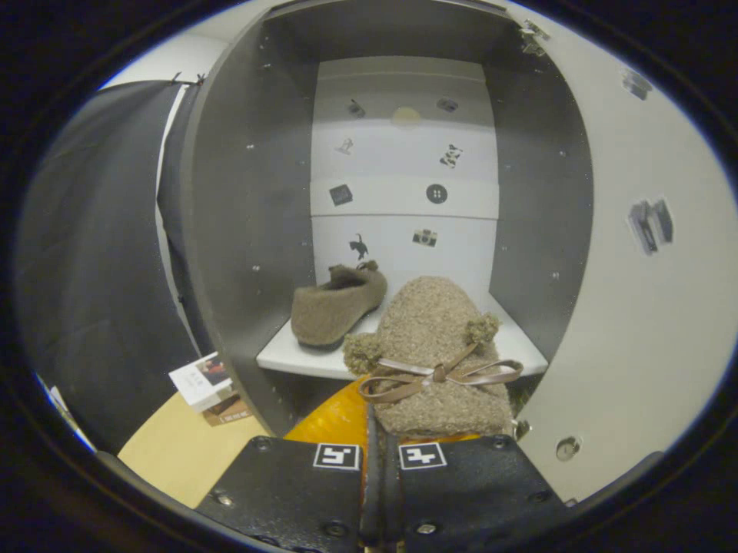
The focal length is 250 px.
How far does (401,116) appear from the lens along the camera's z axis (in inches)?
14.73

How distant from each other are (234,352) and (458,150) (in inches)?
19.61

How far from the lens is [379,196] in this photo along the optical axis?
0.43m

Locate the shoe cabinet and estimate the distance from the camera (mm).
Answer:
(247, 231), 273 mm

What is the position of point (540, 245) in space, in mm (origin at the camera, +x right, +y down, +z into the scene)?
(219, -49, 269)

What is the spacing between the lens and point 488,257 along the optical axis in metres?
0.45

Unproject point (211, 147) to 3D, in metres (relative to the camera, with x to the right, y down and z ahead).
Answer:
(-0.158, -0.150, 0.184)

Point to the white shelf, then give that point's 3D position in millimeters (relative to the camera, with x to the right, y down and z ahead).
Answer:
(291, 355), at (-93, 107, 278)

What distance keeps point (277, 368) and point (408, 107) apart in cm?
53.2

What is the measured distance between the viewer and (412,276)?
480 millimetres

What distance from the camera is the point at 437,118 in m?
0.37

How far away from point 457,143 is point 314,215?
1.023 feet

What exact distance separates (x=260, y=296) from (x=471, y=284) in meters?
0.38

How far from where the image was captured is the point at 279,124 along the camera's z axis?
294mm

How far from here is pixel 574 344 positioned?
17.8 cm

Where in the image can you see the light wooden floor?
(177, 453)

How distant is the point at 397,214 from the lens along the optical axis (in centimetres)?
44.2

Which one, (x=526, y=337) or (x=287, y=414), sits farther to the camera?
(x=287, y=414)

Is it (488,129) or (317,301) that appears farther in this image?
(488,129)

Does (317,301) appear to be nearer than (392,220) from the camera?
Yes

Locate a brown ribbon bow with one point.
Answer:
(439,375)
